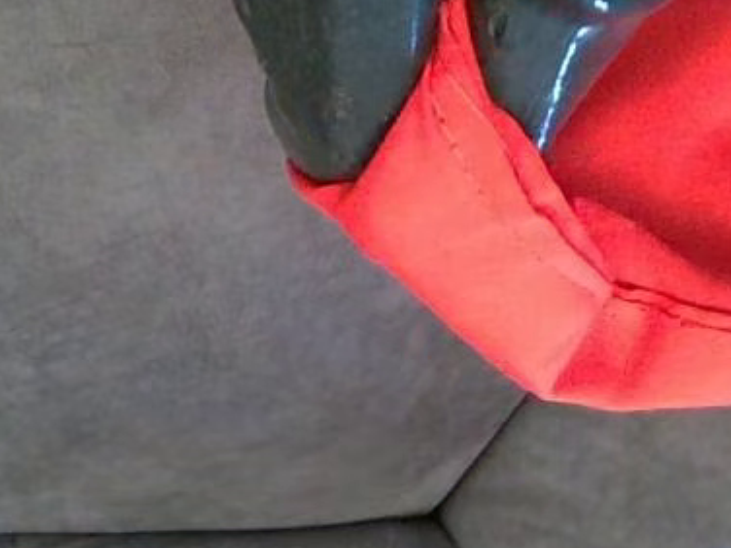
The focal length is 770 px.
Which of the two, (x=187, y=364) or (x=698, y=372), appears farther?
(x=187, y=364)

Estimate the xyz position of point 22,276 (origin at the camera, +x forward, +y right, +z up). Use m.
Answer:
(0.392, -0.171, -0.002)

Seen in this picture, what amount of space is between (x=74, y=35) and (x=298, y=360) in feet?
0.751

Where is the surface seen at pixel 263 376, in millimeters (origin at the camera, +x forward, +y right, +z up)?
(478, -62, -63)

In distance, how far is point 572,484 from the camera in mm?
578

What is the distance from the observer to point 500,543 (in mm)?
646

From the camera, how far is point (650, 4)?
2.33 inches

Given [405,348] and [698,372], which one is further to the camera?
[405,348]

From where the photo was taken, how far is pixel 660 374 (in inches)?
3.36

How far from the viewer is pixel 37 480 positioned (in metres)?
0.516

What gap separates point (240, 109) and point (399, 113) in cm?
30.3

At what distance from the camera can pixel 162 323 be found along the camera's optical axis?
0.431 metres

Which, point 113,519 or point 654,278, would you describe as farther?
point 113,519

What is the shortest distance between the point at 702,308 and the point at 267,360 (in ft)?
1.307

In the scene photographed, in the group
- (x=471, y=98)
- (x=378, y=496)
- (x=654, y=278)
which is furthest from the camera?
(x=378, y=496)

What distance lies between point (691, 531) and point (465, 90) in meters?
0.576

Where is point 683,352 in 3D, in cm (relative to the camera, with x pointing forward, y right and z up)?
(8.5, 3.6, -0.9)

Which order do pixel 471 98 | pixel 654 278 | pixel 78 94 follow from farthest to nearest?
pixel 78 94
pixel 654 278
pixel 471 98

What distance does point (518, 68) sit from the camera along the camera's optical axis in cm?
6.2

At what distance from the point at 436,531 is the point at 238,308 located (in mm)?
351

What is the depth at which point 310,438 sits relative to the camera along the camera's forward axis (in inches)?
21.18

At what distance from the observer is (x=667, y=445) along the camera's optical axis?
0.517 m

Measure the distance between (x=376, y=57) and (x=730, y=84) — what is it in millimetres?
73
